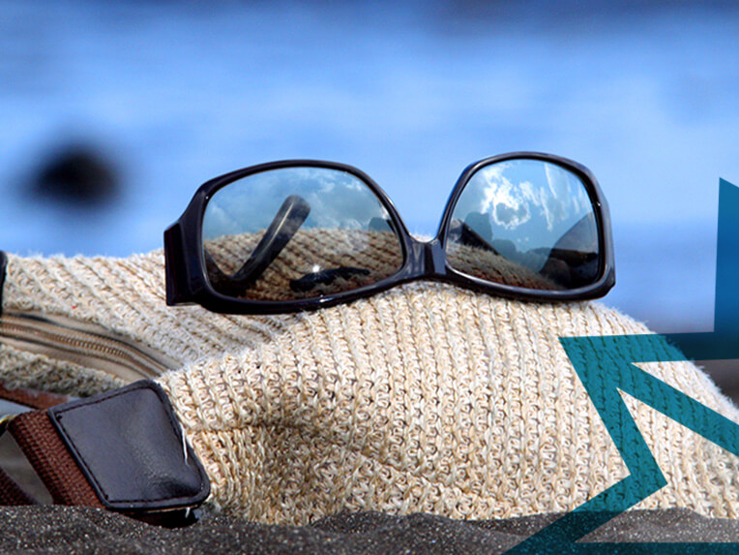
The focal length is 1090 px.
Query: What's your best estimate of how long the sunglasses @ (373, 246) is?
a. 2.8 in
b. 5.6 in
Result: b
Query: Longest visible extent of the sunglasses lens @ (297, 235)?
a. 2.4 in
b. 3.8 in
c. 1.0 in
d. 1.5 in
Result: a
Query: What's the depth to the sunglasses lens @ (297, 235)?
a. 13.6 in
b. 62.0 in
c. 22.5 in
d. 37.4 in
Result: a
